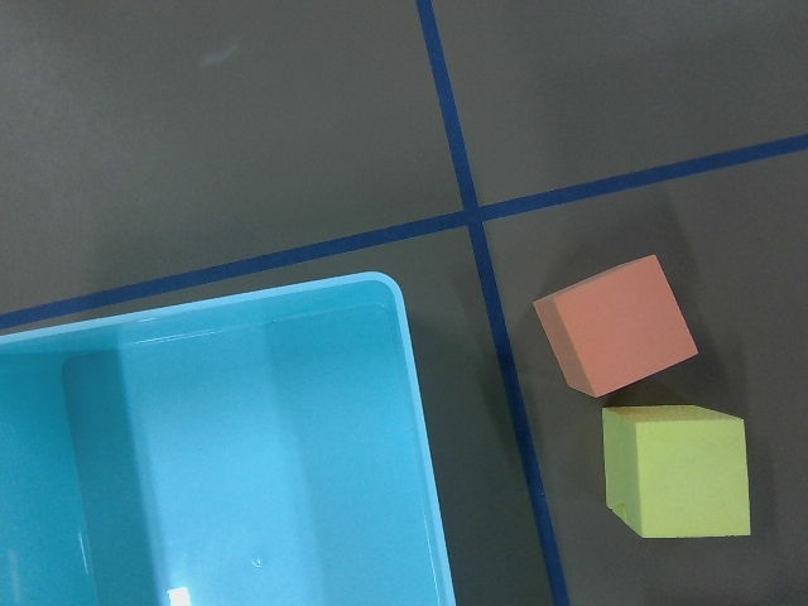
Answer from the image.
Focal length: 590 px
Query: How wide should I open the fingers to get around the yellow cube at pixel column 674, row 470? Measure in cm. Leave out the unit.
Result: 8.1
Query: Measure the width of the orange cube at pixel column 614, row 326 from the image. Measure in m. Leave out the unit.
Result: 0.078
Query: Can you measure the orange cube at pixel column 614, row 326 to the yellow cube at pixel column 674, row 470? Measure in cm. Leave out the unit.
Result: 8.7
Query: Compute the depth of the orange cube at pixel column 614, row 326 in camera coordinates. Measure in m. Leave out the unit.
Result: 0.327
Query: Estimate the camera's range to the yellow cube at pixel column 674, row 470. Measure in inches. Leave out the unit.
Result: 12.8
